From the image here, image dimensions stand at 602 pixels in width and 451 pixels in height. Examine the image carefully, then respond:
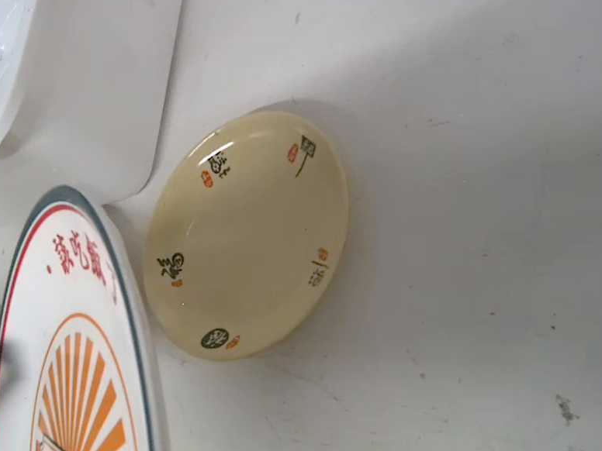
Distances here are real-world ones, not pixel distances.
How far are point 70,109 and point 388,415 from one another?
0.252 metres

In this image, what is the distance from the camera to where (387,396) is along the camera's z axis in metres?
0.267

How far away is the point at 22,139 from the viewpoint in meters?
0.298

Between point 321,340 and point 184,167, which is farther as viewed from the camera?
point 184,167

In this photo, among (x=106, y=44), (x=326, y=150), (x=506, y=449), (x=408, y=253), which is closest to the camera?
(x=506, y=449)

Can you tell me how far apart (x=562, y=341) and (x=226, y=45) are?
0.291m

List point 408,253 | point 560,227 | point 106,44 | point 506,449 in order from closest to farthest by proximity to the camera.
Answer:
point 506,449 < point 560,227 < point 408,253 < point 106,44

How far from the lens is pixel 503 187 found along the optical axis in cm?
27.9

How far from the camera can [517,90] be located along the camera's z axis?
29.2 centimetres

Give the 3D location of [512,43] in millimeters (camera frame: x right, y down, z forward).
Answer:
(99, -84, 303)

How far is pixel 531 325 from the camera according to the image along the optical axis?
0.252m

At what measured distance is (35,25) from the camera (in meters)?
0.283

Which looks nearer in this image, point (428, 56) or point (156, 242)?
point (428, 56)

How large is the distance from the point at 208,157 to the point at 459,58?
0.513 ft

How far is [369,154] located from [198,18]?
0.705ft

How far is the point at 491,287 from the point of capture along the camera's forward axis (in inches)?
10.42

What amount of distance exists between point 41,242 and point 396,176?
0.194 meters

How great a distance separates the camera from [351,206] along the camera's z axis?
0.313 m

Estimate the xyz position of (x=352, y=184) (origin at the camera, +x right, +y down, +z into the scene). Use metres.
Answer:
(0.025, -0.021, 0.317)

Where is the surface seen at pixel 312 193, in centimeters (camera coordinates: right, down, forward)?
(0.3, -1.7, 32.6)

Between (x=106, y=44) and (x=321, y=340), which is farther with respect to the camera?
(x=106, y=44)

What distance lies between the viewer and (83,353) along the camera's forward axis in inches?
6.11

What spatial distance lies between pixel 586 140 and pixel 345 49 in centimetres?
14.4
